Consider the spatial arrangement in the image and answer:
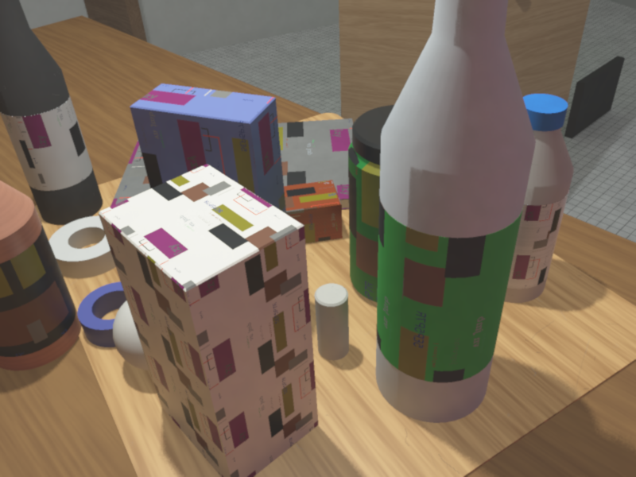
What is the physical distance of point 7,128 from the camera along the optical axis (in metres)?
0.525

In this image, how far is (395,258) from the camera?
12.66 inches

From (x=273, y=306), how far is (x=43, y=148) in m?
0.338

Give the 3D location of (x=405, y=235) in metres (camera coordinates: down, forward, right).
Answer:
(-0.001, 0.307, 0.045)

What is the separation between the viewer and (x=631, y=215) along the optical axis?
5.834 ft

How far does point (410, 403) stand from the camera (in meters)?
0.380

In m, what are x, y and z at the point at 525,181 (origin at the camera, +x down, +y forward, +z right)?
(-0.028, 0.292, 0.102)

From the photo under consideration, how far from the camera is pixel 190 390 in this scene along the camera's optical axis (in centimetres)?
32.4

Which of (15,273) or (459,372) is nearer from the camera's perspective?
(459,372)

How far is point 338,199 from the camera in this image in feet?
1.720

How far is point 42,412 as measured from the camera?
0.407 meters

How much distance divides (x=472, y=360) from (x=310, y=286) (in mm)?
174

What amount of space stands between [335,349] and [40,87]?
33.0 cm

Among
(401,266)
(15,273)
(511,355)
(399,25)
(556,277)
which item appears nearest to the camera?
(401,266)

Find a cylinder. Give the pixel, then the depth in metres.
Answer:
(332,321), 0.404 metres

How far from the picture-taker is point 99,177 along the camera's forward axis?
2.138ft

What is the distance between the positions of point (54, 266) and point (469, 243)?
0.293m

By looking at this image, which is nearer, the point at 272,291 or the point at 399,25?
the point at 272,291
